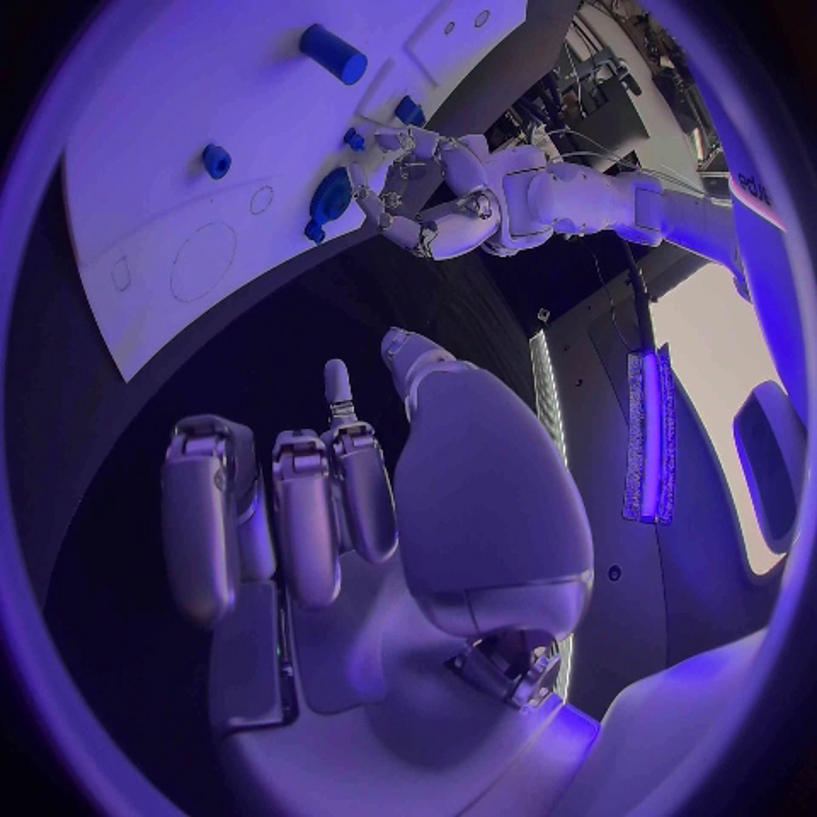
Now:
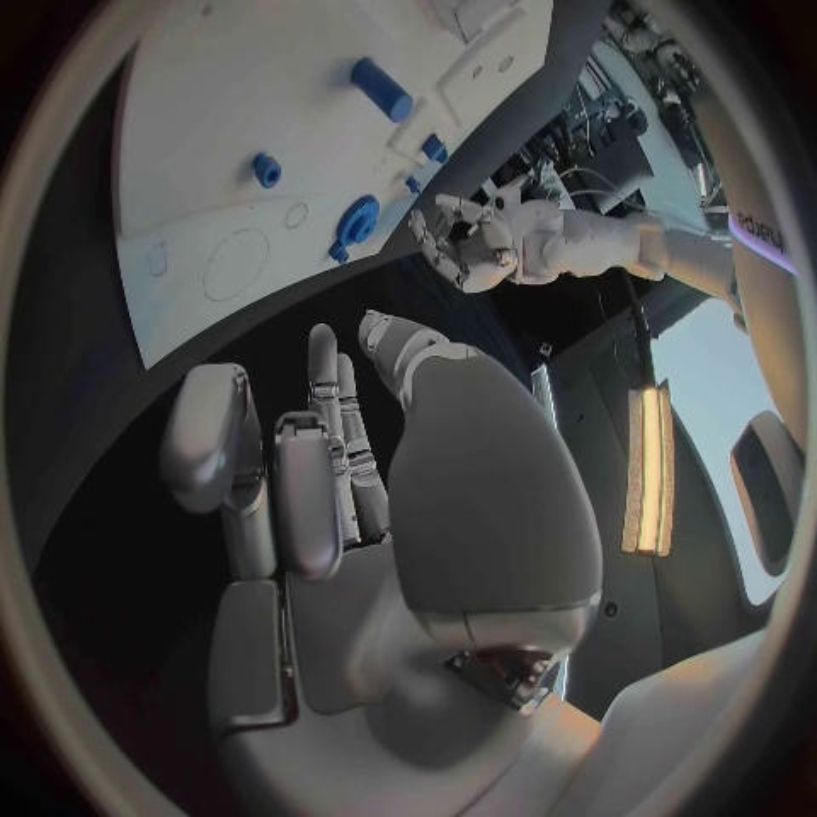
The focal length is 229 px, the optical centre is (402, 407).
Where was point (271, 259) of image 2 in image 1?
[240, 249]
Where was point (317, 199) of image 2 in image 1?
[282, 180]
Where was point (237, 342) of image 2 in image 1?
[218, 337]
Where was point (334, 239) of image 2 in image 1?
[308, 218]
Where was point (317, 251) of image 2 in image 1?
[290, 232]
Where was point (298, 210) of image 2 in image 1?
[262, 194]
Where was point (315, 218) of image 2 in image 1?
[283, 200]
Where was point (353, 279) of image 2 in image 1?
[335, 257]
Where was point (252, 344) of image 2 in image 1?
[235, 333]
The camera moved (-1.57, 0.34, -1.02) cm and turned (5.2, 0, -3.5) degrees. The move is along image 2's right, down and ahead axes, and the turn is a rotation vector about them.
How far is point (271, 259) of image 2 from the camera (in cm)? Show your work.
Same point in image 1: (240, 249)
Lens distortion: too large to triangulate
Depth ≈ 17.8 cm
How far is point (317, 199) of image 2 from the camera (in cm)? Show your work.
Same point in image 1: (282, 180)
Lens distortion: too large to triangulate
Depth ≈ 16.3 cm
